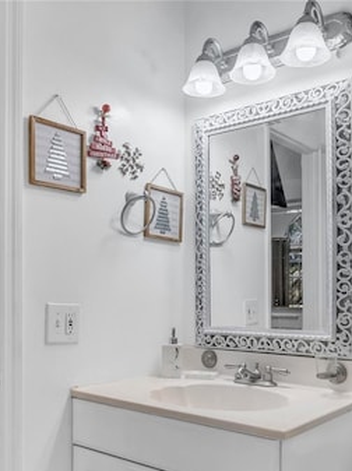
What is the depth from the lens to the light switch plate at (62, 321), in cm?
156.3
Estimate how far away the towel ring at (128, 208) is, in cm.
177.9
